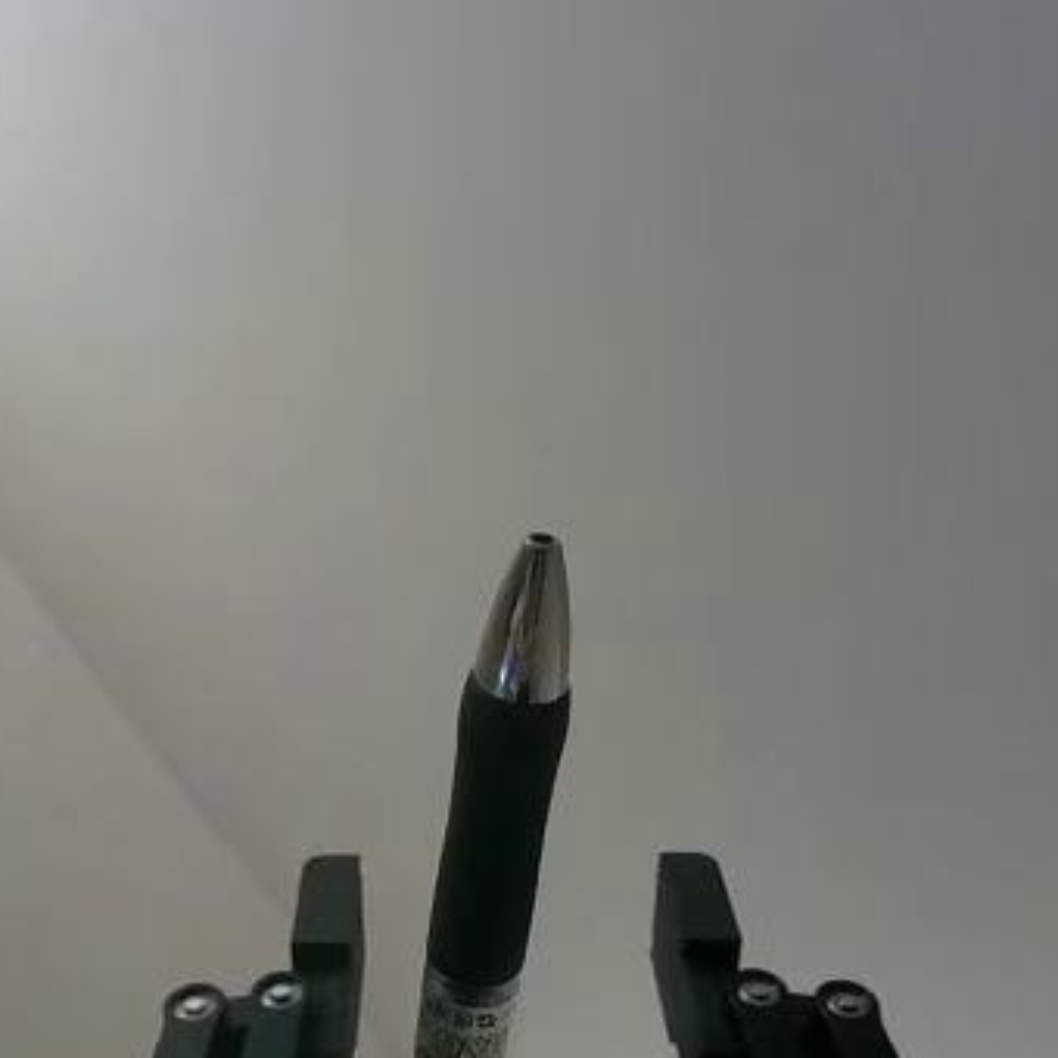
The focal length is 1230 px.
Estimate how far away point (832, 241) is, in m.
0.31
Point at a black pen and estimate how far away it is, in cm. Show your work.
Position in the image: (521, 683)
Opposite edges: (445, 838), (541, 851)
Size in pixels = √((541 − 445)² + (851 − 838)²) = 97 px
Actual size ≈ 1.1 cm
Depth = focal length × actual size / size in pixels = 1230 × 1.1 / 97 = 13.9 cm
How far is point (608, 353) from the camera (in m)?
0.39
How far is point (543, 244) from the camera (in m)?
0.38
